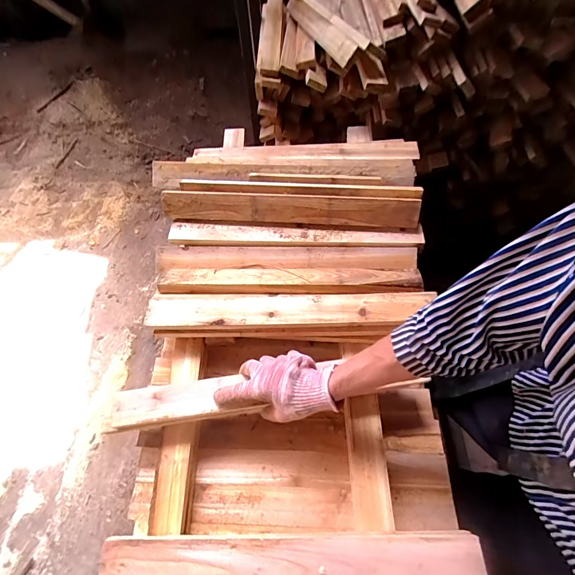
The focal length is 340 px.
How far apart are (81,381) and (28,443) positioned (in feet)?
0.781

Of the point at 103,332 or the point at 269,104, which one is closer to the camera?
the point at 269,104

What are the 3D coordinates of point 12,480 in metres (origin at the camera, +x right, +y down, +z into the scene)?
(-0.886, 0.621, 1.102)

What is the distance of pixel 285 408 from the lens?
0.483 m

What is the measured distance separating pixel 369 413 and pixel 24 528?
119.4cm

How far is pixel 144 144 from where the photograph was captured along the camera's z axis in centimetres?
199.9

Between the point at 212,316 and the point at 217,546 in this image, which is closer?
the point at 217,546

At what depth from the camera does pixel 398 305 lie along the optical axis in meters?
0.571

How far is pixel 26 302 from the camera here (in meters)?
1.454

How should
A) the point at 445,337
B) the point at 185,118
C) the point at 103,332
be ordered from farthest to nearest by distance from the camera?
the point at 185,118
the point at 103,332
the point at 445,337

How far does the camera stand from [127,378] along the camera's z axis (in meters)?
1.276

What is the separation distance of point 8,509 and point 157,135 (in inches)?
74.38

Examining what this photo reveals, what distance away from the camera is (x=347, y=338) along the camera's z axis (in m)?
0.595

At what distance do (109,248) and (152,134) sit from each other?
89.5 centimetres

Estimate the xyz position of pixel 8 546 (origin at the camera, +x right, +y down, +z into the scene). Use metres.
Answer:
(-0.843, 0.783, 1.033)

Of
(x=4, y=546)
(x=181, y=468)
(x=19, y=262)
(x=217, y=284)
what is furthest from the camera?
(x=19, y=262)

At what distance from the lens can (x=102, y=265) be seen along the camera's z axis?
153.7 cm

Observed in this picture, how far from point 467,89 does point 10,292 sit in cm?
184.1

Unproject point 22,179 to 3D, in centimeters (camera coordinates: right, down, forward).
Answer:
(-145.1, -59.2, 187.5)

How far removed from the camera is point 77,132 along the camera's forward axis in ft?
6.846

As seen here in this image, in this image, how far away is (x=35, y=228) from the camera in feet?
5.428

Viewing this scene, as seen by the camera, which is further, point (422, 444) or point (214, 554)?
point (422, 444)

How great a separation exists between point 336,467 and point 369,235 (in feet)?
1.367
